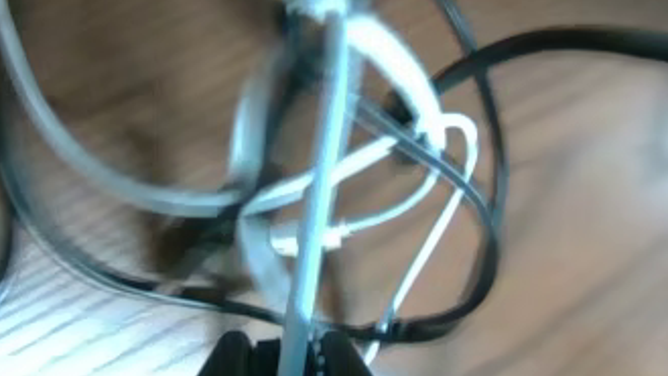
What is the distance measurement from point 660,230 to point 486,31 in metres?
0.129

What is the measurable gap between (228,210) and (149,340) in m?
0.042

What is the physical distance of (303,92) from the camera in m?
0.197

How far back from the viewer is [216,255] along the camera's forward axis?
0.188 meters

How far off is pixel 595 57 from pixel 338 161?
125mm

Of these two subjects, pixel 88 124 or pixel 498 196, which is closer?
pixel 88 124

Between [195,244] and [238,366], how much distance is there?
0.107 meters

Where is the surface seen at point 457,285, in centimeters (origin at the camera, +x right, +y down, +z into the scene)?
(4.3, 3.4, 23.7)

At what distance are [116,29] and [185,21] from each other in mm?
19

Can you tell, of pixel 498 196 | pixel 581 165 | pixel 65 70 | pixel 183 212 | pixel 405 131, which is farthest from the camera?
pixel 581 165

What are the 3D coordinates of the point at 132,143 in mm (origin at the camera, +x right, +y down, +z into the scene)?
(-54, -12, 173)

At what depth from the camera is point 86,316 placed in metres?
0.171

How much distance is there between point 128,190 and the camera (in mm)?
173

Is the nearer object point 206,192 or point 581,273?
point 206,192

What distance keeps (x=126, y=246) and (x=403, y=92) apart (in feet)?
0.325

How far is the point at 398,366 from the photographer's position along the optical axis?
22.7 cm

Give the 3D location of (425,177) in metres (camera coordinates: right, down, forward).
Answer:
(0.030, -0.004, 0.225)

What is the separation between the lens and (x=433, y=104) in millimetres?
223

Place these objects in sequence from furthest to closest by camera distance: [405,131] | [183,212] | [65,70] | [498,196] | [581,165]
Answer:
[581,165]
[498,196]
[405,131]
[183,212]
[65,70]

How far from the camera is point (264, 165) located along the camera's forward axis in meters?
0.194

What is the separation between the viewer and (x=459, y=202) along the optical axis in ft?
0.769

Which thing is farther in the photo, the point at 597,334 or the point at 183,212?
the point at 597,334

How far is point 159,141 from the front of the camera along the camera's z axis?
176 millimetres
